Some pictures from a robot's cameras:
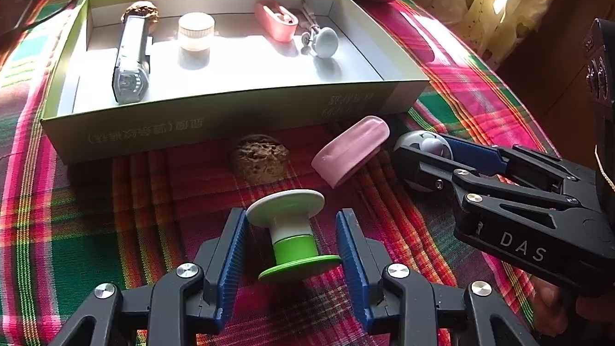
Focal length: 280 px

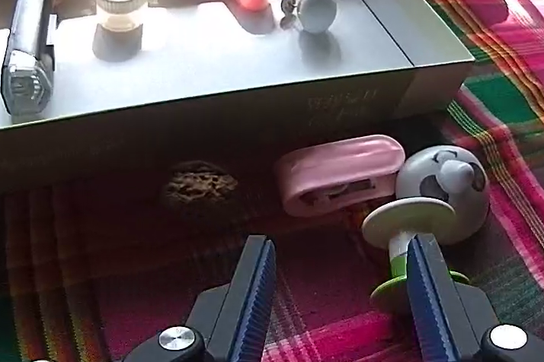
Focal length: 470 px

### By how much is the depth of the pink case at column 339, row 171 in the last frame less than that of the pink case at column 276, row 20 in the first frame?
5.2 cm

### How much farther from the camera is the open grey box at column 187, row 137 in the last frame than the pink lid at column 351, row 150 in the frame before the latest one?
2.3 cm

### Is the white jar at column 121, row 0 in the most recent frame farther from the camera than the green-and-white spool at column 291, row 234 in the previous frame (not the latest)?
yes

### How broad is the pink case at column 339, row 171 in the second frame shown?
2.5 cm

